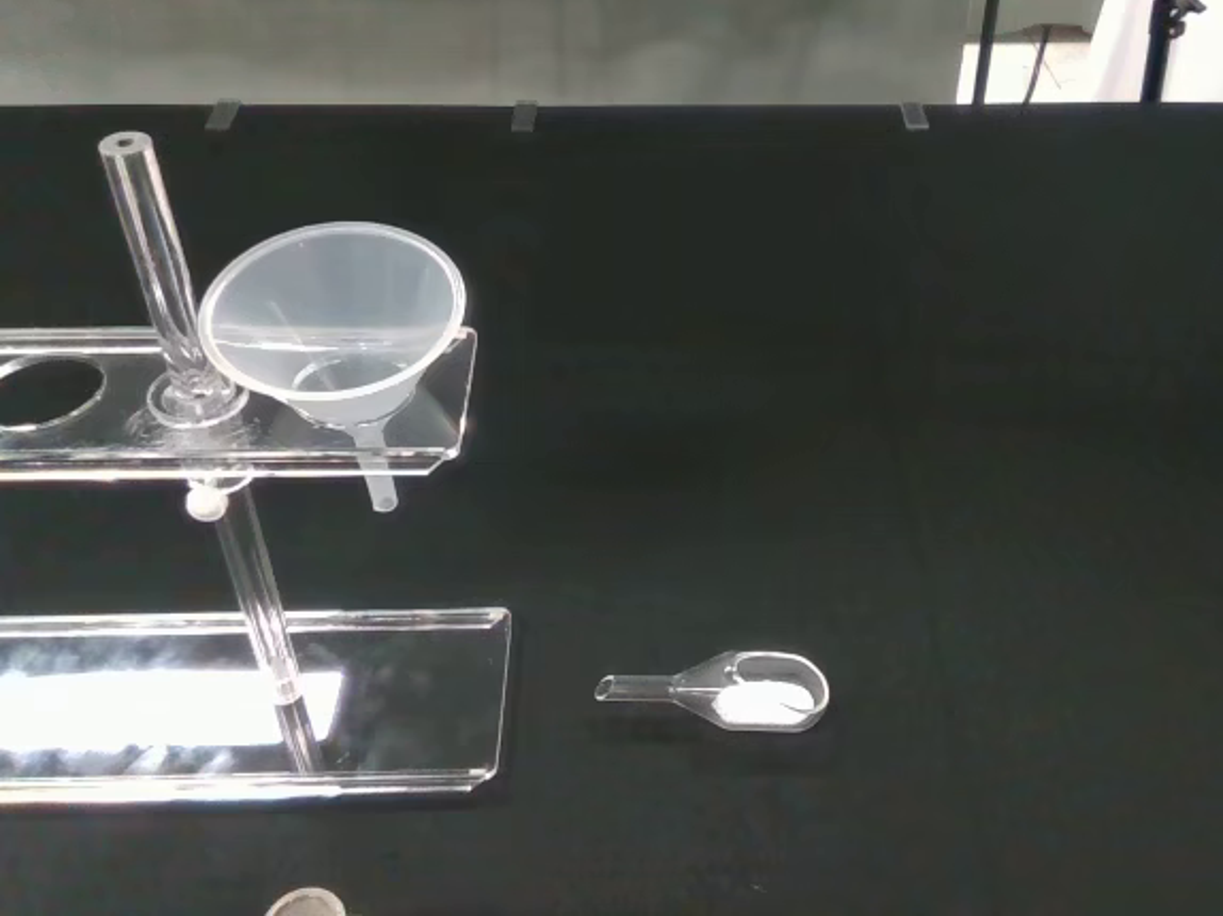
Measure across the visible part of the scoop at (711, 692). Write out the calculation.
Real size: about 10.6 cm
Edges: (597, 692), (827, 692)
Size in the image = 827 - 597 = 230 px
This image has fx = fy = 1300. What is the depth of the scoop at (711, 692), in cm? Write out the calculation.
Distance from the camera = focal length * real size / size in the image = 1300 * 10.6 / 230 = 59.9 cm
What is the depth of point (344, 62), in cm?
121.4
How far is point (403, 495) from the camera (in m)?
0.702
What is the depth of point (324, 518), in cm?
68.8
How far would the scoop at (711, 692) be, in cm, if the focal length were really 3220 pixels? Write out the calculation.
Distance from the camera = focal length * real size / size in the image = 3220 * 10.6 / 230 = 148.4 cm
